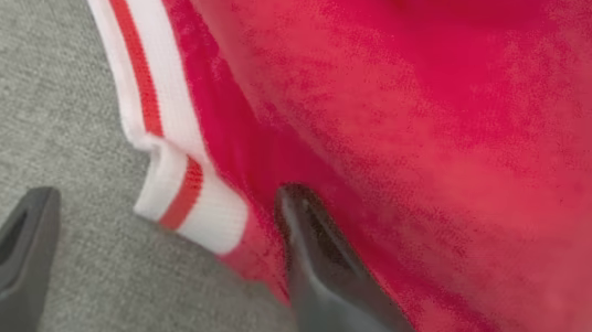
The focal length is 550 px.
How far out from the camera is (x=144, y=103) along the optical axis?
106mm

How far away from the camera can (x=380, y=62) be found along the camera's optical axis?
8.2 centimetres

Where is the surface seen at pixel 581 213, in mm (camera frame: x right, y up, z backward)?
(39, -7, -83)

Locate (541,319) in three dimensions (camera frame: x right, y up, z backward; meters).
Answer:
(0.036, -0.023, -0.088)

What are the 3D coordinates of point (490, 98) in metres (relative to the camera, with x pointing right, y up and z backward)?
(0.027, 0.010, -0.084)

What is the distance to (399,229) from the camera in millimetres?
90

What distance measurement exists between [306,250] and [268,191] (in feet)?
0.06

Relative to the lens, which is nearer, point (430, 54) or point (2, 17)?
point (430, 54)

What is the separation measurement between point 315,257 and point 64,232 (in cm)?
4.9

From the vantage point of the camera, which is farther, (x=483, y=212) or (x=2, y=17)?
(x=2, y=17)

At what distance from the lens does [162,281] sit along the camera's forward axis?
100 millimetres

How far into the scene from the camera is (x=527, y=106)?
0.08m

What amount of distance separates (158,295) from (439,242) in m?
0.05

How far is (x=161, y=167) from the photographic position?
9.8 cm

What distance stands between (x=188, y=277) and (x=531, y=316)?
57mm

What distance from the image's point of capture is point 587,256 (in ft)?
0.28

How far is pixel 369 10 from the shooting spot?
0.08m

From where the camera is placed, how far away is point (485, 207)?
8.3 cm

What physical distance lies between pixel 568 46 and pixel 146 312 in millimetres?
79

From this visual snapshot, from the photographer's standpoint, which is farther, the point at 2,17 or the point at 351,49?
the point at 2,17

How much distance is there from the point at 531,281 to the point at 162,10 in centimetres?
8.3
